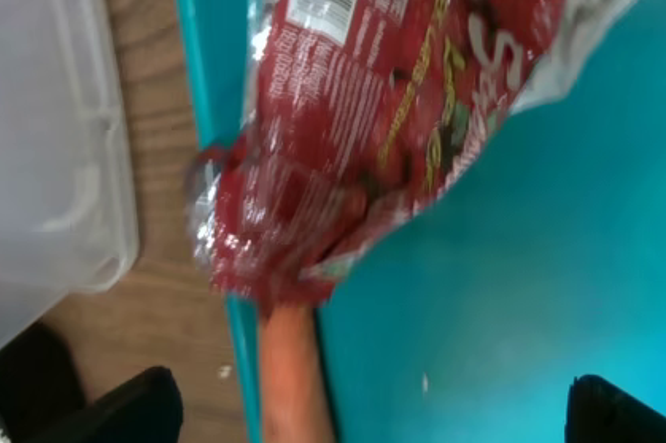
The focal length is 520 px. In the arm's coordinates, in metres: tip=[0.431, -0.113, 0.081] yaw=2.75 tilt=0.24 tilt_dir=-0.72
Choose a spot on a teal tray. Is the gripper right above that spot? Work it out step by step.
Teal tray: at (647, 251)
Where the gripper would land: (431, 224)
Gap right in the image: about 0.068 m
Gap up in the image: about -0.001 m
Image right, in the arm's axes = (cos(yaw), sin(yaw)) = (cos(2.75), sin(2.75)) = (-0.924, 0.382)
Image up, in the arm's axes = (-sin(yaw), cos(yaw)) = (-0.382, -0.924)
Move = gap right * image right + gap up * image up = 0.068 * (-0.924, 0.382) + (-0.001) * (-0.382, -0.924) = (-0.062, 0.027) m
Target = tip + move = (0.431, -0.113) + (-0.062, 0.027) = (0.369, -0.086) m
Distance to move = sqrt((-0.062)^2 + 0.027^2) = 0.068 m
Lined up (within 0.02 m)? 0.068 >= 0.02, so no
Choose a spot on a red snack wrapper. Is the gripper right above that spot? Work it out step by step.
Red snack wrapper: at (410, 29)
Where the gripper would land: (431, 224)
Gap right in the image: about -0.003 m
Gap up in the image: about 0.063 m
Image right, in the arm's axes = (cos(yaw), sin(yaw)) = (cos(2.75), sin(2.75)) = (-0.924, 0.382)
Image up, in the arm's axes = (-sin(yaw), cos(yaw)) = (-0.382, -0.924)
Move = gap right * image right + gap up * image up = -0.003 * (-0.924, 0.382) + 0.063 * (-0.382, -0.924) = (-0.021, -0.059) m
Target = tip + move = (0.431, -0.113) + (-0.021, -0.059) = (0.410, -0.172) m
Distance to move = sqrt((-0.021)^2 + (-0.059)^2) = 0.063 m
Lined up (within 0.02 m)? 0.063 >= 0.02, so no
